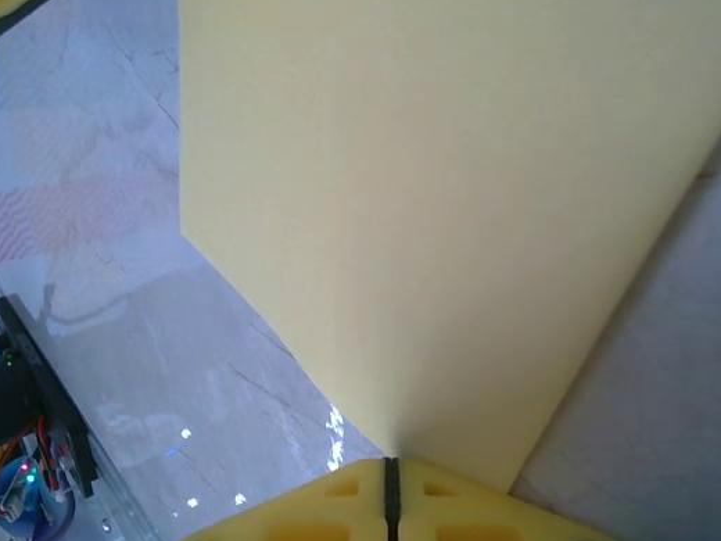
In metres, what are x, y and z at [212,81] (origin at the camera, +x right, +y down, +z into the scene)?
(-0.028, -0.036, 0.106)

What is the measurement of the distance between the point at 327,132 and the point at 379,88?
0.044 feet

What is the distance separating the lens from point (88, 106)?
0.541 feet

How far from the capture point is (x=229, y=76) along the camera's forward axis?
0.330 feet

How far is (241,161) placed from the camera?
4.15 inches

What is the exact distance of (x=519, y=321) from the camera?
0.066 meters

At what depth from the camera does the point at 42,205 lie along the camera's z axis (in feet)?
0.823

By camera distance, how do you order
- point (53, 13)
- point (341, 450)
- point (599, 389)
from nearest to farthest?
1. point (599, 389)
2. point (341, 450)
3. point (53, 13)

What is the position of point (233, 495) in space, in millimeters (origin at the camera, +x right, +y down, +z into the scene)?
(-39, 69, 166)

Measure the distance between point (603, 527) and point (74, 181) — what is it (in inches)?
7.85

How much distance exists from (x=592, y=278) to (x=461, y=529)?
0.118 ft

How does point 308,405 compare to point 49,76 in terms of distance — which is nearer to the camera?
point 308,405

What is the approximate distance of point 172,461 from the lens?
20.9cm

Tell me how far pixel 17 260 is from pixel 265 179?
1.069ft

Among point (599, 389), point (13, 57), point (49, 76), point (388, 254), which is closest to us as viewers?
point (599, 389)

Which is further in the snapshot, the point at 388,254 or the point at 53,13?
the point at 53,13

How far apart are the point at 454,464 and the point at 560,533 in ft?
0.071

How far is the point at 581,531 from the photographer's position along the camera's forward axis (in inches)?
2.50

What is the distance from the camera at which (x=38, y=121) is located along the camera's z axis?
8.44 inches

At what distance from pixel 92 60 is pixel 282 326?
9.7 cm

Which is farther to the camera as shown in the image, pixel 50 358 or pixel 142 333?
pixel 50 358

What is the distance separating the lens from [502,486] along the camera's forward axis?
2.98 inches

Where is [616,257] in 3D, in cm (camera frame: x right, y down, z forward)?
(2.6, -0.1, 5.4)
